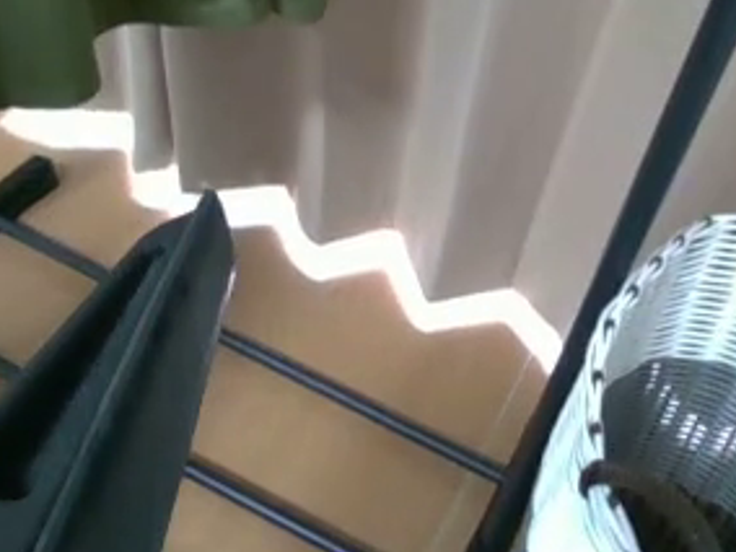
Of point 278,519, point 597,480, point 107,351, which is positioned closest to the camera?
point 107,351

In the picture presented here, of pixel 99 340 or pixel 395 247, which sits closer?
pixel 99 340

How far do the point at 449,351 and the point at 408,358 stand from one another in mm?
50

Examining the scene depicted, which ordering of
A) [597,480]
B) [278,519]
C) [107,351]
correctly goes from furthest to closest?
[278,519] → [597,480] → [107,351]

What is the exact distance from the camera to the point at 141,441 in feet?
0.394

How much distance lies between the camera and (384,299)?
99.6 cm

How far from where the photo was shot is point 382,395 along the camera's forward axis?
928 mm

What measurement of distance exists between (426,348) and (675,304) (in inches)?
15.28

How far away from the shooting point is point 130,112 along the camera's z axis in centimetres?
105.0

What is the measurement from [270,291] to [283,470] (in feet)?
0.710

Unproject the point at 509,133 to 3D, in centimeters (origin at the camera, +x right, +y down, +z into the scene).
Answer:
(14.9, -14.9, 86.4)

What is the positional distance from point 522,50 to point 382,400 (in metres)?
0.398

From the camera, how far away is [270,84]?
951 millimetres

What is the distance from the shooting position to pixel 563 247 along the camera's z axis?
0.945 meters

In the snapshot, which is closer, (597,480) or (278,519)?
(597,480)

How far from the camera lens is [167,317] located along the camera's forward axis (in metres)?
0.130

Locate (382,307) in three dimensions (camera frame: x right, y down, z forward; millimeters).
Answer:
(20, 36, 989)

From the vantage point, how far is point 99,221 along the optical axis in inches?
41.12

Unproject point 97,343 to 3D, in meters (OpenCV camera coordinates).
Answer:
(-0.038, 0.009, 0.125)

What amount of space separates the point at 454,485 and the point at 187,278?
0.773 meters

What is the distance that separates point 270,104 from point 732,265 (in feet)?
1.862

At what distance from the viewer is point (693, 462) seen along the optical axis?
701 mm

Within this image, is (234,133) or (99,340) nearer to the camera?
(99,340)
